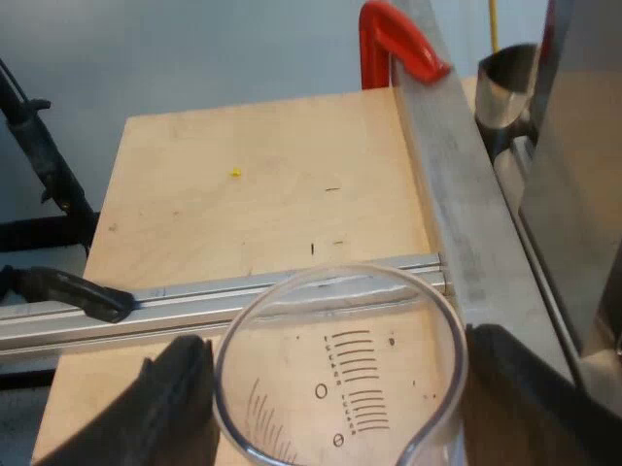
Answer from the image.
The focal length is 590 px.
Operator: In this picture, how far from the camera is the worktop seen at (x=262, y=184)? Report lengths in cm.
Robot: Measured from the camera, the worktop seen at (x=262, y=184) is 52.7 cm away.
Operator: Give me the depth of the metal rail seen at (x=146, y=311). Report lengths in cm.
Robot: The depth of the metal rail seen at (x=146, y=311) is 41.1 cm.
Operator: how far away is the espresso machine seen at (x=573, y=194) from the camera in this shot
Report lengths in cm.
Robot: From the lens, the espresso machine seen at (x=573, y=194) is about 32.1 cm away.
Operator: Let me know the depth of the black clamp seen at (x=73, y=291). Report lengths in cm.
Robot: The black clamp seen at (x=73, y=291) appears at a camera distance of 40.8 cm.
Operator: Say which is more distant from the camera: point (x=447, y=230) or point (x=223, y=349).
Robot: Comparing how far point (x=447, y=230) and point (x=223, y=349) are from the camera, the farther is point (x=447, y=230).
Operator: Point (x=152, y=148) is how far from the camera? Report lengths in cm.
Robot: Along the camera's viewing axis, point (x=152, y=148) is 57.9 cm out.
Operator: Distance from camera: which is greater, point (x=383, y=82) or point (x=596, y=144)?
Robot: In terms of distance to the camera, between point (x=383, y=82) and point (x=596, y=144) the larger belongs to point (x=383, y=82).
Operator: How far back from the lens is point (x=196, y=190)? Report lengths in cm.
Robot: From where the picture was taken, point (x=196, y=190) is about 53.1 cm away.
